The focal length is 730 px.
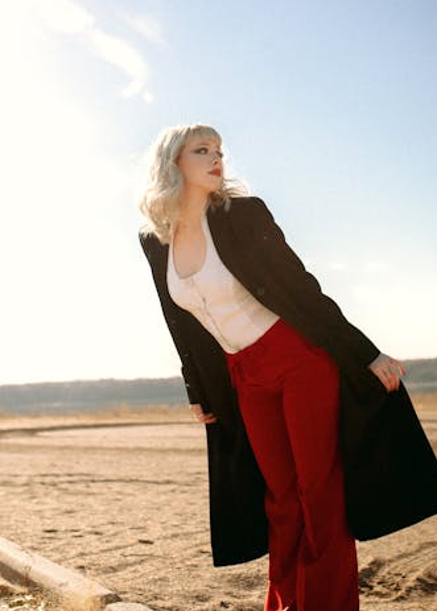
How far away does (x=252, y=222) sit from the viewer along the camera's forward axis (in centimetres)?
255

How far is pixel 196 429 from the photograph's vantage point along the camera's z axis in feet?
65.4

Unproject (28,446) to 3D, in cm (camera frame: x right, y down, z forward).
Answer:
(-405, 299, 1573)

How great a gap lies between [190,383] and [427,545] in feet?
10.4

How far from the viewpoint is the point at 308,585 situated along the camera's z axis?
240cm

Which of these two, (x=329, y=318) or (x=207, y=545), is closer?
(x=329, y=318)

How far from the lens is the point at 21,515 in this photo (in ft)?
21.4

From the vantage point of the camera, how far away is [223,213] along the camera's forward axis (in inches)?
103

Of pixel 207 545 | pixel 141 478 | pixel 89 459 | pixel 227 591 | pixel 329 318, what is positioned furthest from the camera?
pixel 89 459

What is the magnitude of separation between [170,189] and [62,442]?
14907 mm

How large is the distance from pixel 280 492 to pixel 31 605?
1.76 meters

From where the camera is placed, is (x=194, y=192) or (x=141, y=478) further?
(x=141, y=478)

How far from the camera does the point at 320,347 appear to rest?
2474 mm

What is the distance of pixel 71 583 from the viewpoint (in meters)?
3.62

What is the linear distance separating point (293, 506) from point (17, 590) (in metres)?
2.02

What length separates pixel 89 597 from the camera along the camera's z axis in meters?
3.31

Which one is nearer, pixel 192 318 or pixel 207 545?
pixel 192 318

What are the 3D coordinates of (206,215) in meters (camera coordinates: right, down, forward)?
(-0.04, -0.33, 2.66)

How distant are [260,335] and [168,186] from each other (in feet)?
2.10

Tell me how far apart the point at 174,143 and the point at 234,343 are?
2.52 feet

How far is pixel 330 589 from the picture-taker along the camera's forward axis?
7.90 ft

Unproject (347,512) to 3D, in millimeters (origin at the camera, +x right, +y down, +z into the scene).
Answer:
(427, 682, 2485)

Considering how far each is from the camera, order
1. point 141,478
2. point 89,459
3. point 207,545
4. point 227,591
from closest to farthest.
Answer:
point 227,591 < point 207,545 < point 141,478 < point 89,459
